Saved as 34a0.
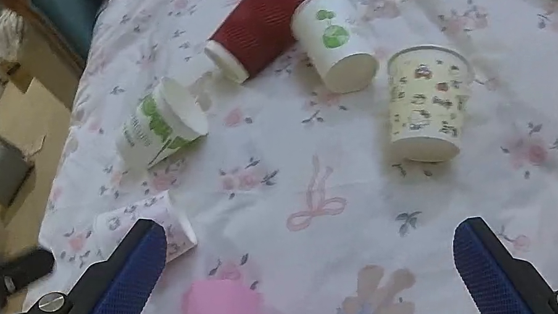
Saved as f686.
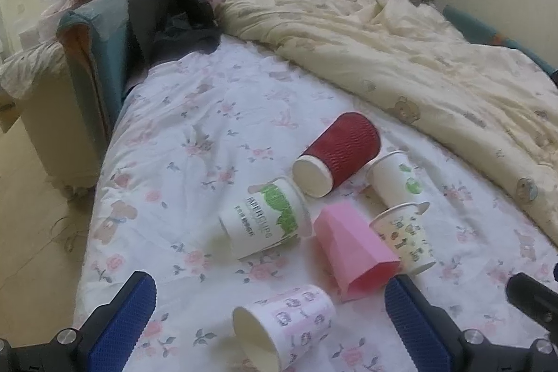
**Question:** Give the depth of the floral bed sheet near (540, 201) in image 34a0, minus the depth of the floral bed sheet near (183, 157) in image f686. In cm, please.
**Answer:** -17.4 centimetres

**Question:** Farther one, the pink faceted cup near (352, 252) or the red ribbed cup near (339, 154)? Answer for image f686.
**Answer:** the red ribbed cup

